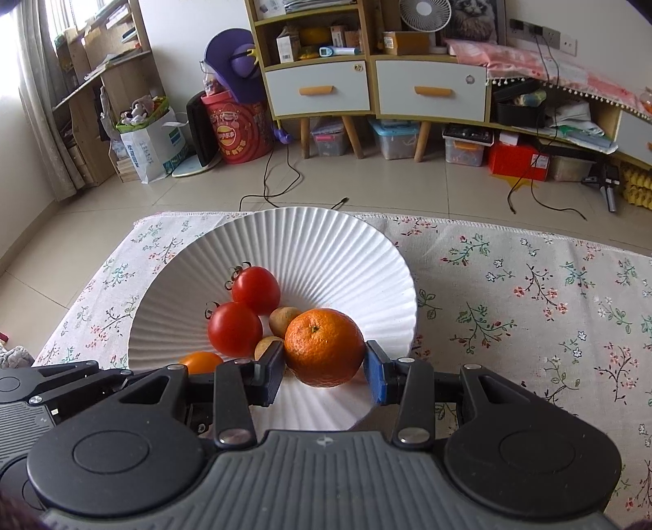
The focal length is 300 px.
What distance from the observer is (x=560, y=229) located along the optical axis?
2.263 feet

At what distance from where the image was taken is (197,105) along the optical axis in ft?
3.41

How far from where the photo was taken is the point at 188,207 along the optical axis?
3.526ft

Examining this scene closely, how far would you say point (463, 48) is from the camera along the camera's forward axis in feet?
2.21

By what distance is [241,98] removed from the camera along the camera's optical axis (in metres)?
1.00

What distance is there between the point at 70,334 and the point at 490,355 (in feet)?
1.39

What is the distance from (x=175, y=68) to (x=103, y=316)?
1.52m

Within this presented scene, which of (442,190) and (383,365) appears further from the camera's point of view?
(442,190)

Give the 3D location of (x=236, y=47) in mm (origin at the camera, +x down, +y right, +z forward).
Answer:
(-888, -335, 891)

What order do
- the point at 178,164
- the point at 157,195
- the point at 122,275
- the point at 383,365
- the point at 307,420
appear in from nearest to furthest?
the point at 383,365, the point at 307,420, the point at 122,275, the point at 157,195, the point at 178,164

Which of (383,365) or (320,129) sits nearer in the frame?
(383,365)

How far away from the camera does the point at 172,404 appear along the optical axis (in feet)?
0.21

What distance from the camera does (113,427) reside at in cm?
4.9

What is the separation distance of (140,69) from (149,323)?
173.4 cm

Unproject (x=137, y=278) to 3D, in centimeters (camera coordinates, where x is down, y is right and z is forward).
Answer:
(0.2, -21.5, 30.4)

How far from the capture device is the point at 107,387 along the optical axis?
12.5cm

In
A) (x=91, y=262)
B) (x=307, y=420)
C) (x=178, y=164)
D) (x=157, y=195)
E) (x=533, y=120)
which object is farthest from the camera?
(x=178, y=164)

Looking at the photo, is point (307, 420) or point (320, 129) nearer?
point (307, 420)

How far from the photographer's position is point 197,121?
1.07 meters

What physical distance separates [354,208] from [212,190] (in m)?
0.60

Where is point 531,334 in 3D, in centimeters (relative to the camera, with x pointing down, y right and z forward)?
(4.4, 15.8, 18.8)

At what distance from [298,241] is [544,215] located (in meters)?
0.87
